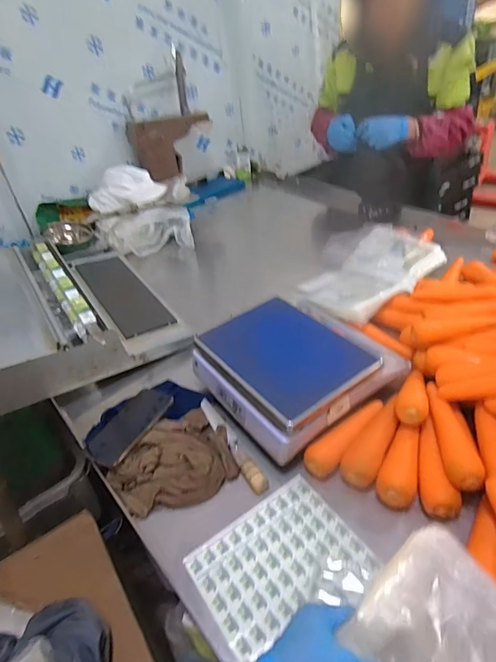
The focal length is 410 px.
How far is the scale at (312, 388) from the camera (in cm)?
75.8
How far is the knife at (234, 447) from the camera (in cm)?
69.0
